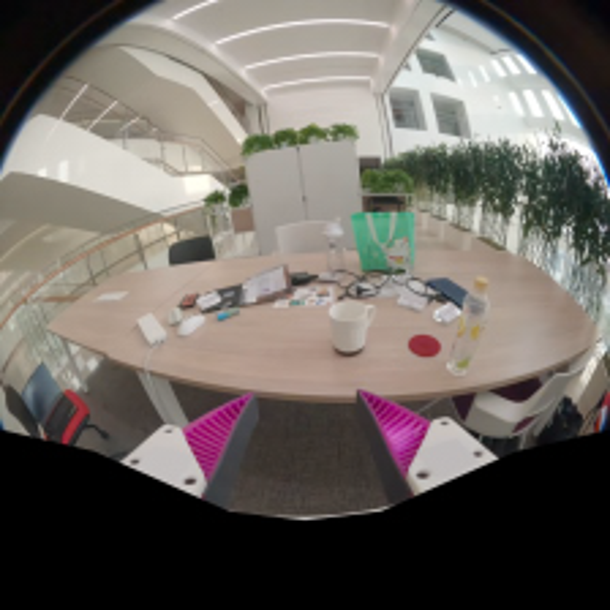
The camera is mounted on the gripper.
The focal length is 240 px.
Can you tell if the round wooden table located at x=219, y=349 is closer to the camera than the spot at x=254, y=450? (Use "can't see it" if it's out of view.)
yes
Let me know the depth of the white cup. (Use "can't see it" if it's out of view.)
about 518 millimeters
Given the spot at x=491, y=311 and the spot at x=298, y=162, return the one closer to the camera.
the spot at x=491, y=311
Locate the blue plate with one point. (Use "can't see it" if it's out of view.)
can't see it
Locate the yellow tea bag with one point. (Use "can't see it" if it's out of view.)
can't see it
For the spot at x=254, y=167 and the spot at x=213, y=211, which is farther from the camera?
the spot at x=213, y=211
